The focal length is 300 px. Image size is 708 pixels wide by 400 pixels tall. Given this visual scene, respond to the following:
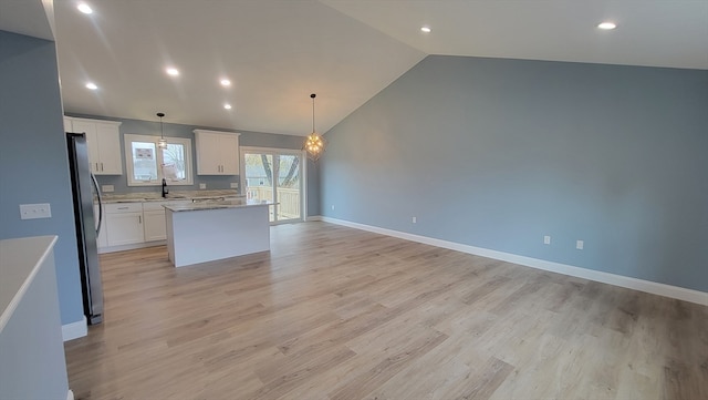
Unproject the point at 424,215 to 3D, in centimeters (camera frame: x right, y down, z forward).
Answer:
(137, 30, 581)

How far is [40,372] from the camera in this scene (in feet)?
4.09

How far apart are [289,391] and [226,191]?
5664mm

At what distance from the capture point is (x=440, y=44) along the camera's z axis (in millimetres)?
4305

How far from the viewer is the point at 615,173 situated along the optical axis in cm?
371

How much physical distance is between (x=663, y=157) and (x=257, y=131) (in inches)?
282

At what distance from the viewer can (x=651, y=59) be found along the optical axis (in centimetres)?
314

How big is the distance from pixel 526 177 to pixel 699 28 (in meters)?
2.40

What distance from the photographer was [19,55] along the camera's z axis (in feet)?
7.25

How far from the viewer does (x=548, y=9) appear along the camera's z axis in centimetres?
250

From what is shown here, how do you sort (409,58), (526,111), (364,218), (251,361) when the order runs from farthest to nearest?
(364,218) > (409,58) > (526,111) > (251,361)

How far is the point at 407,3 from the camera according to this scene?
10.1ft

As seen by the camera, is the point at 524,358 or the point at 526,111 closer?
the point at 524,358

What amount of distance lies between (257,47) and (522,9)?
3.30m

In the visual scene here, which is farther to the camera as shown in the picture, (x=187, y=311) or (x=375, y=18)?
(x=375, y=18)

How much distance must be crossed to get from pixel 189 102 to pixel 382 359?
5409 mm

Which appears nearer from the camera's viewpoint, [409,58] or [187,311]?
[187,311]

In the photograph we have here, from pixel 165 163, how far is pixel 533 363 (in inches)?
266

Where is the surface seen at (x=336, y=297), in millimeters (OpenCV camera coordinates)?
(-192, 1089, 3332)

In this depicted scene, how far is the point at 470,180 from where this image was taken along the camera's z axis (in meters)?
5.09

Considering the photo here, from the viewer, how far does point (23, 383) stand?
1.03m

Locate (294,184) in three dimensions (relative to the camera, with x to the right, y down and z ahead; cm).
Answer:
(-163, -43, 822)

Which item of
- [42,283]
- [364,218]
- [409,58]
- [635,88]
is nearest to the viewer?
[42,283]
